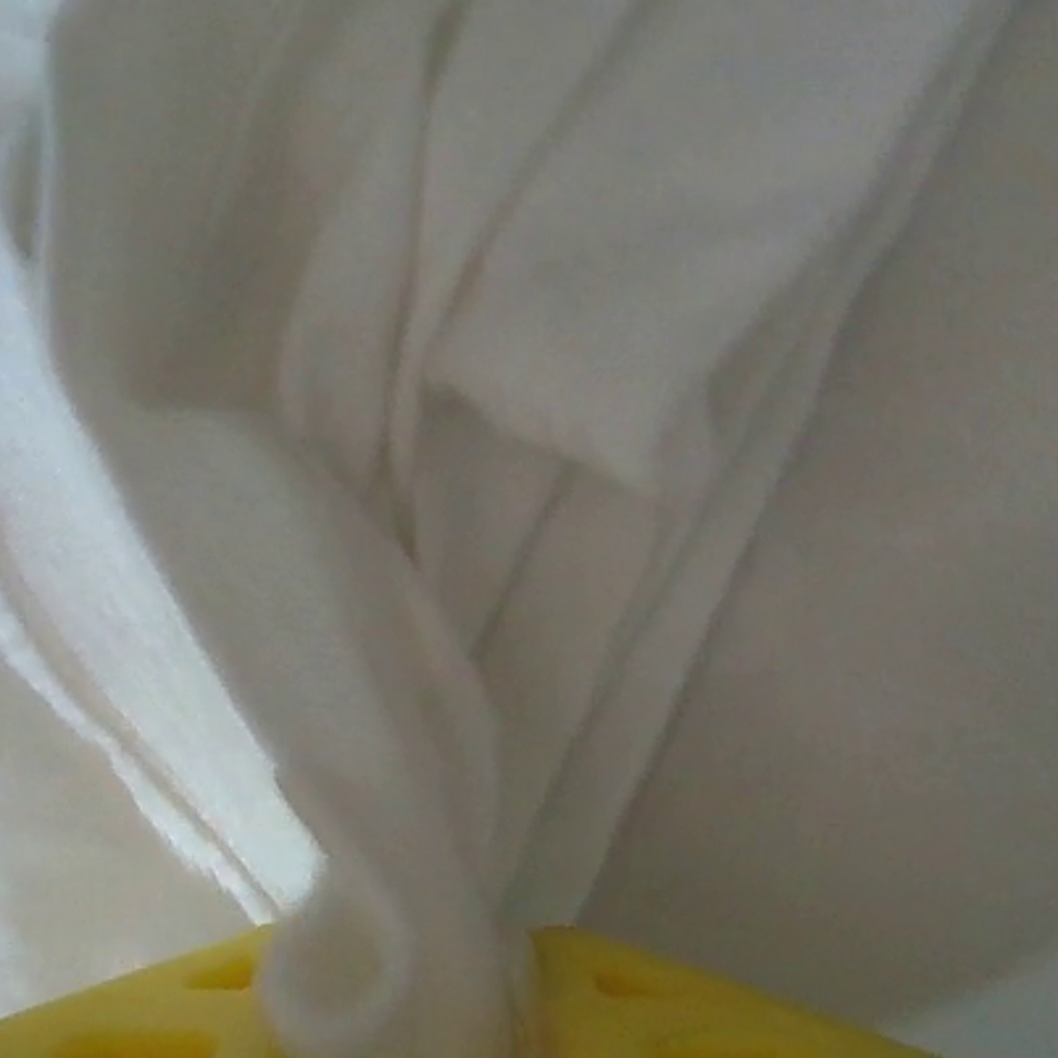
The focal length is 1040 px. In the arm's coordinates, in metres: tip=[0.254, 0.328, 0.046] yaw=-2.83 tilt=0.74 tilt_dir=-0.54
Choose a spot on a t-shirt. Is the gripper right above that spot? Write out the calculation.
T-shirt: pixel (369, 369)
Spot straight below the gripper: (558, 911)
Offset right in the image ~ -0.017 m
Offset up in the image ~ 0.062 m
Image right, in the arm's axes = (cos(yaw), sin(yaw)) = (cos(-2.83), sin(-2.83)) = (-0.952, -0.307)
Image up, in the arm's axes = (-sin(yaw), cos(yaw)) = (0.307, -0.952)
Move = offset right * image right + offset up * image up = -0.017 * (-0.952, -0.307) + 0.062 * (0.307, -0.952) = (0.035, -0.054) m
New position = tip + move = (0.254, 0.328) + (0.035, -0.054) = (0.289, 0.274) m
Distance to move = sqrt(0.035**2 + (-0.054)**2) = 0.064 m
Lined up (within 0.02 m)? 0.064 >= 0.02, so no
